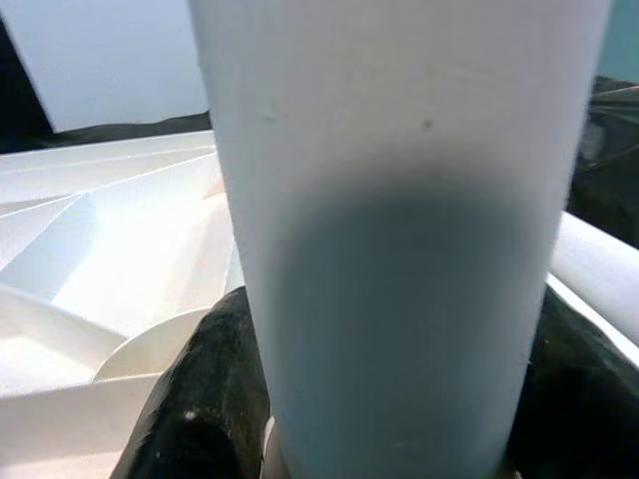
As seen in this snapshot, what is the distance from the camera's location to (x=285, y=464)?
0.067 meters

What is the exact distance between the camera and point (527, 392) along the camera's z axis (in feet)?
0.201

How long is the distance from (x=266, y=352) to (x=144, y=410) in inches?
0.82

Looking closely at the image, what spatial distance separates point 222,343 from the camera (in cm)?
6.7

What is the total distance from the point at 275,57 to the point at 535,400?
0.199ft

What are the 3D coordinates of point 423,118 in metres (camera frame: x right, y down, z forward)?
(0.012, -0.013, 0.045)

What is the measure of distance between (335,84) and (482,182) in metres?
0.021

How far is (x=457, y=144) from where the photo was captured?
46mm

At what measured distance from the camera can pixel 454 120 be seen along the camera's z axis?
45mm

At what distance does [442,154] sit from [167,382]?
5.2cm

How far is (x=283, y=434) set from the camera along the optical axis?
64mm

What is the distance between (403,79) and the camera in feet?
0.140

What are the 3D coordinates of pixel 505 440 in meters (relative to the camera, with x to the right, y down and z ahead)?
(0.029, 0.032, 0.062)

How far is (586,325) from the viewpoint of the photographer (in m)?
0.064

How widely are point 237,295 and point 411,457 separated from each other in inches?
1.63

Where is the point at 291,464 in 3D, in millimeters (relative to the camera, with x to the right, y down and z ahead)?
(-5, 38, 66)

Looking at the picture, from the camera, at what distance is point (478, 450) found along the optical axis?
0.057 metres
